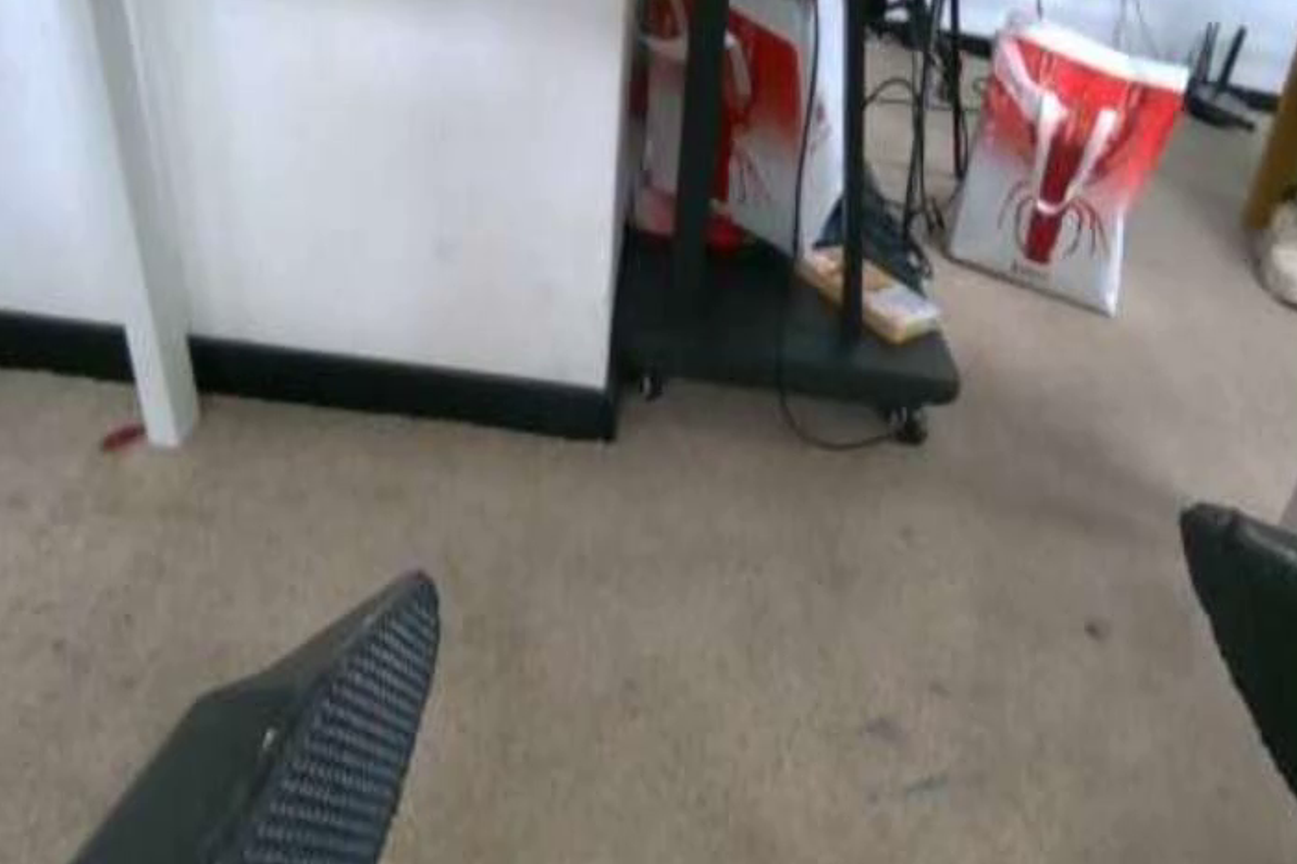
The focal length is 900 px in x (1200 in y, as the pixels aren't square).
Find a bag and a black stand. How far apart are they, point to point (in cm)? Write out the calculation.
Bag: at (1077, 113), depth ≈ 139.1 cm
Black stand: at (731, 317), depth ≈ 107.9 cm
Difference in the image plane ≈ 61.0 cm
Depth difference = 139.1 - 107.9 = 31.2 cm
Distance = sqrt(difference in the image plane^2 + depth difference^2) = sqrt(61.0^2 + 31.2^2) = 68.5 cm
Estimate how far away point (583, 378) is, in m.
0.97
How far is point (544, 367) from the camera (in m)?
0.96
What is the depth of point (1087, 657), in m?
0.88
